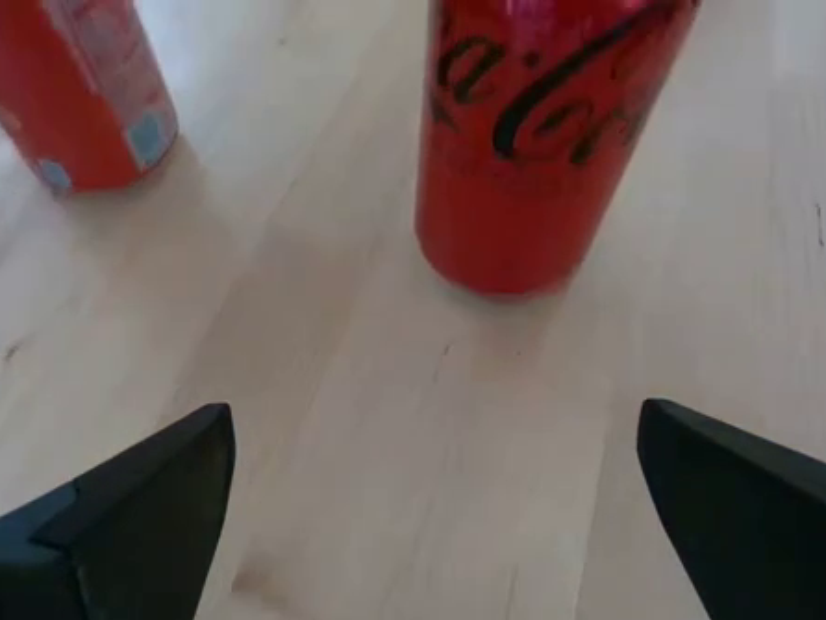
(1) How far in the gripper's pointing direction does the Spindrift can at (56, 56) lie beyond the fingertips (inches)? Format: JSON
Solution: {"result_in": 4.6}
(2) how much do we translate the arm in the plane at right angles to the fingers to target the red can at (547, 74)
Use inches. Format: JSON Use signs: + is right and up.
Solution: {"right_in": 1.1, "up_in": 2.5}
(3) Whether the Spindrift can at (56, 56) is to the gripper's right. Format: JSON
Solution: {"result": false}
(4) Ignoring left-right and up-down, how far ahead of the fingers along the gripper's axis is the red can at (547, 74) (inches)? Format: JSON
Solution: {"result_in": 2.1}
